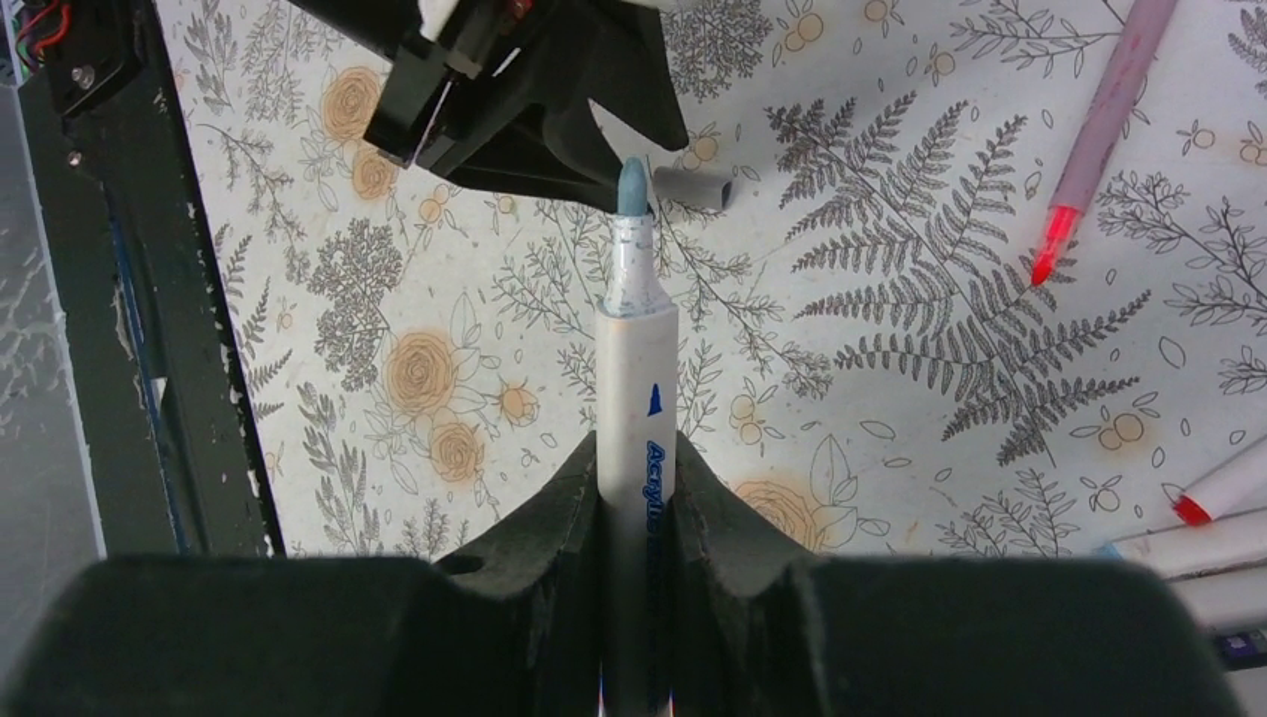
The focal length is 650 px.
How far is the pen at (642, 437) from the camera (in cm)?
9.2
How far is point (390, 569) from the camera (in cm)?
3.4
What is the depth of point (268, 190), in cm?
34.6
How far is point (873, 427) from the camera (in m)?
0.232
